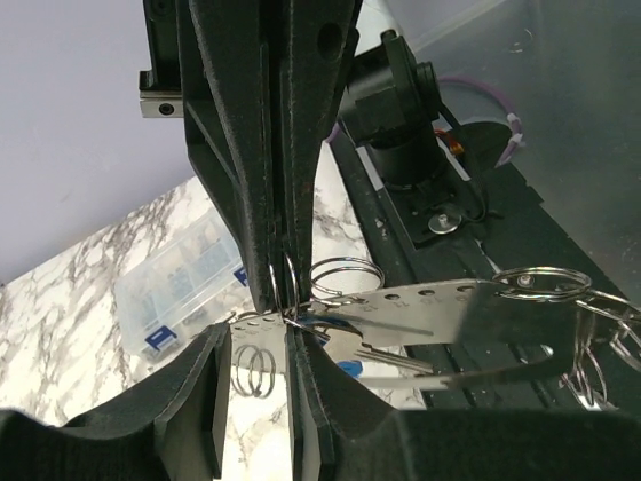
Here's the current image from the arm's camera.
would 10 inches of forward travel leave the gripper short of the blue tag near (161, 338)
no
Is the blue tag near (161, 338) on the left or right of the gripper as seen in the photo?
left
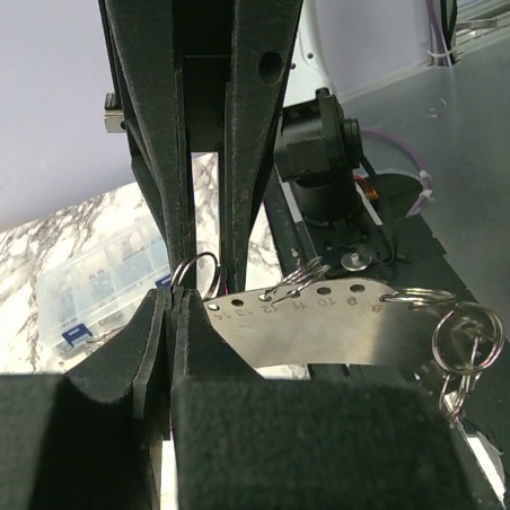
would 9 inches of forward travel leave the gripper short of the blue tag near (75, 335)
no
Is the blue tag near (75, 335) on the left or right of the gripper as seen in the photo?
left
